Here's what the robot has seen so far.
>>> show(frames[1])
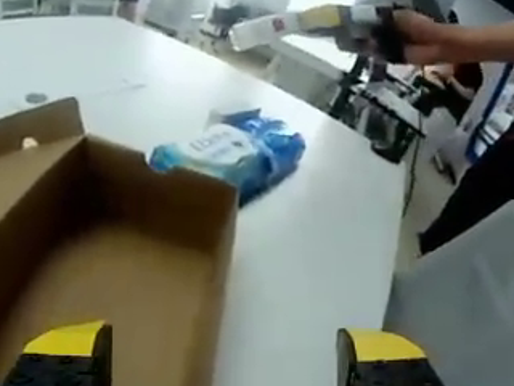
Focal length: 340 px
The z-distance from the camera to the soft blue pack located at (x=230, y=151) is 40 centimeters.
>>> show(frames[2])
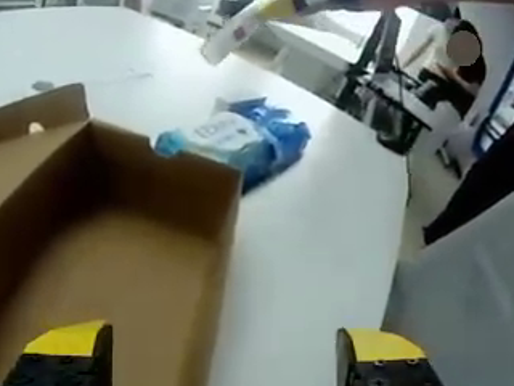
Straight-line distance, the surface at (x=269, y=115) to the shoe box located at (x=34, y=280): 41 centimeters.
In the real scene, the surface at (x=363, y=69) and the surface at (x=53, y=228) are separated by 111 centimeters, point to point.
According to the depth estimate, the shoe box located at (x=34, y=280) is 23 centimeters from the camera.
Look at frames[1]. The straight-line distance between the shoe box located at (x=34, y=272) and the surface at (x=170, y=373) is 14 centimeters.
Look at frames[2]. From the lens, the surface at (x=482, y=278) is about 32 centimeters away.
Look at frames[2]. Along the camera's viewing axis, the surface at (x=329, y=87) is 236 centimeters out.
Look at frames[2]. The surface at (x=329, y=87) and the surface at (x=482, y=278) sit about 223 centimeters from each other.
